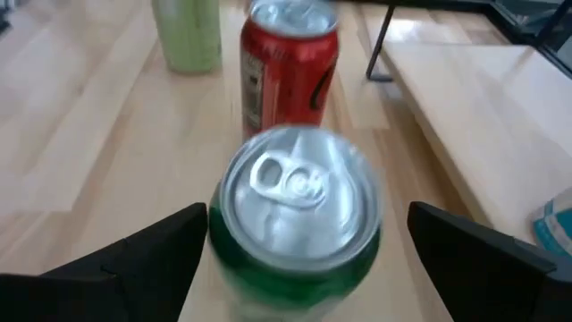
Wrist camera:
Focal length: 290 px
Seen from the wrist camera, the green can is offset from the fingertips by 7 mm left.
